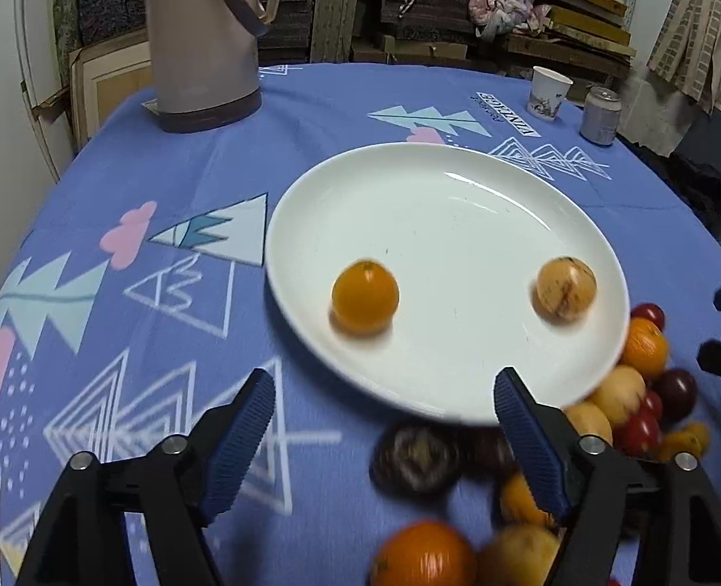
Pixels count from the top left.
(1) distance camera the surface at (427, 584)
I need it in millimeters. A rough figure will do. Just the number.
Solution: 98
(2) Tell me if the surface at (236, 372) is nearer to the camera than 150 mm. Write 1 for yes and 0 for no.
Solution: 0
(3) Compute the depth of the surface at (215, 427) in camera coordinates. I need it in millimeters. A rough figure will do. Just the number.
Solution: 85
(4) Range to the surface at (608, 226)? I need it in millimeters. A rough figure will do. Just the number.
Solution: 312
(5) So how far away from us is the surface at (412, 222) in this picture? I need it in millimeters. A rough figure will do. Just the number.
Solution: 277
(6) What's the depth of the surface at (117, 355) in this frame? I need it in millimeters. A rough figure will do. Just the number.
Solution: 193
(7) For this image, determine the depth of the surface at (580, 313). I need it in millimeters. A rough figure will do. Just the number.
Solution: 203
(8) What's the distance between the surface at (580, 313) and the surface at (117, 355)? I need it in millimeters. A rough figure will do. Just the number.
Solution: 307
